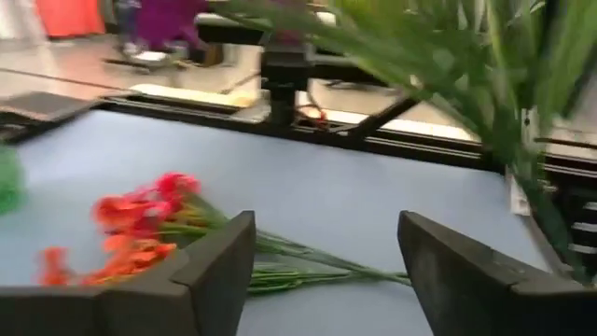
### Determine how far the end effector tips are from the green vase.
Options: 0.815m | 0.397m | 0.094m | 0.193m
0.397m

